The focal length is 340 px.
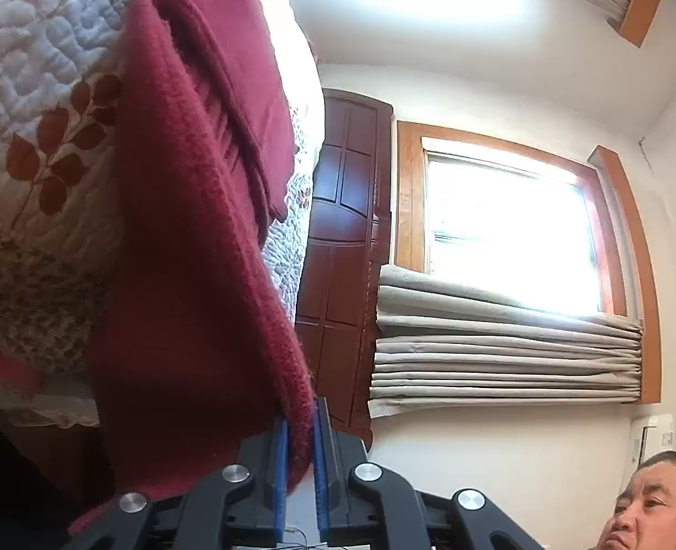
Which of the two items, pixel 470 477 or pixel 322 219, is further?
pixel 322 219

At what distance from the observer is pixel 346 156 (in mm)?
1541

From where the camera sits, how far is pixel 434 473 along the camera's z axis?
3.417ft

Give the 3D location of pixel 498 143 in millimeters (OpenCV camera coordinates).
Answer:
(956, -800, 1721)

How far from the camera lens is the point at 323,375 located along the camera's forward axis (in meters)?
1.180

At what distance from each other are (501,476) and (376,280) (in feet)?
3.104

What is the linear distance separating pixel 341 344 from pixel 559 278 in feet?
4.197

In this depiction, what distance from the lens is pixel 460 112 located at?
1818mm

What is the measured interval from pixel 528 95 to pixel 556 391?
2090 mm

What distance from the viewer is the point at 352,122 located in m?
1.634

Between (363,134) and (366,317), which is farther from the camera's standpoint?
(363,134)

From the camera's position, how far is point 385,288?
1223 mm

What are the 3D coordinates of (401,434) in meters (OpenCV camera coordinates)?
(0.244, 0.566, 1.103)

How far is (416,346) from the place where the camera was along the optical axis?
46.11 inches

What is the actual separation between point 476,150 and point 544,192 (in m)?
0.525

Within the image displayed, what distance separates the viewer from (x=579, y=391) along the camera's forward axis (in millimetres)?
956

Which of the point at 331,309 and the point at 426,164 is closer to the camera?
the point at 331,309
